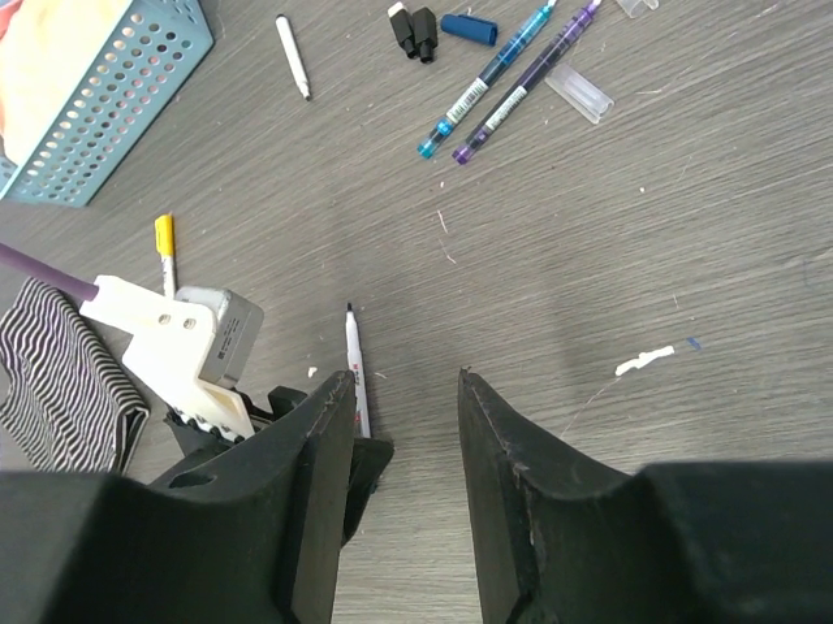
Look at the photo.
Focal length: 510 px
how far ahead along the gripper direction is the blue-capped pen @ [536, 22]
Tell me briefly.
9.7 in from the fingertips.

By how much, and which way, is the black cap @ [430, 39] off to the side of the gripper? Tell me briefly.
It comes to 0.6 in to the right.

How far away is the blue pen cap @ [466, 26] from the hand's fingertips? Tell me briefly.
10.6 in from the fingertips.

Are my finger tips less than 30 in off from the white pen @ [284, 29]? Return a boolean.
True

